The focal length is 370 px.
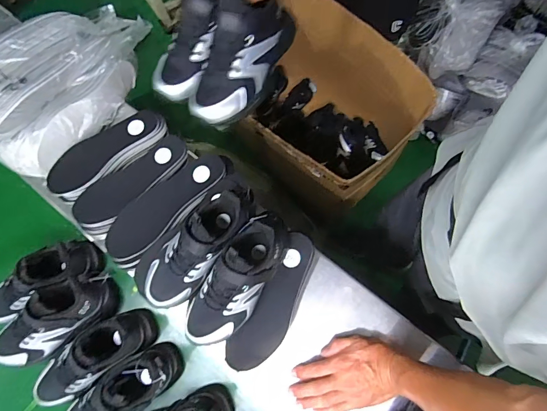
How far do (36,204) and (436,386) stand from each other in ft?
2.383

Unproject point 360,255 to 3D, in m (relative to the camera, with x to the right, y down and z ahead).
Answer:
(0.288, 0.163, 1.213)

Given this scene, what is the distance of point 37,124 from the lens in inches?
24.78

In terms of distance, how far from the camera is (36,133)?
0.627 m

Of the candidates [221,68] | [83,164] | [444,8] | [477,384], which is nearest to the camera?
[477,384]

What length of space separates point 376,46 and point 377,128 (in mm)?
318

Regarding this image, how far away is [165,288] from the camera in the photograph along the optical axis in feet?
1.756

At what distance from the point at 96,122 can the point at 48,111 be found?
7.7cm

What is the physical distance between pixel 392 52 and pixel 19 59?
2.882 ft

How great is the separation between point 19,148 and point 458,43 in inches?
44.87

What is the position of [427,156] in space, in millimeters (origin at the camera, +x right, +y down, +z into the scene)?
(549, -174, 1309)

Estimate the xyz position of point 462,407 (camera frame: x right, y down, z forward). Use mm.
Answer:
(195, 209, 381)

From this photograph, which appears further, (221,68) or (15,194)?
(15,194)

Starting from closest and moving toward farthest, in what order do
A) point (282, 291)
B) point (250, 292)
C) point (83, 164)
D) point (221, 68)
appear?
point (221, 68)
point (250, 292)
point (282, 291)
point (83, 164)

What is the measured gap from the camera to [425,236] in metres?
0.571

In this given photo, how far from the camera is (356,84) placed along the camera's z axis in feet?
4.050

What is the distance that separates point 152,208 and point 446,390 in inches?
19.31

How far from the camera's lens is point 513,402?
13.46 inches

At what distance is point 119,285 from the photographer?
657 mm

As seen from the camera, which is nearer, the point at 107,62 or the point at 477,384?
the point at 477,384

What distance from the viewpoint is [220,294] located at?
51.4cm

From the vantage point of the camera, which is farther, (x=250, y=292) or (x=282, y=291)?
(x=282, y=291)

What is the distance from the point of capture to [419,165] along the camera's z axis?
130.5cm
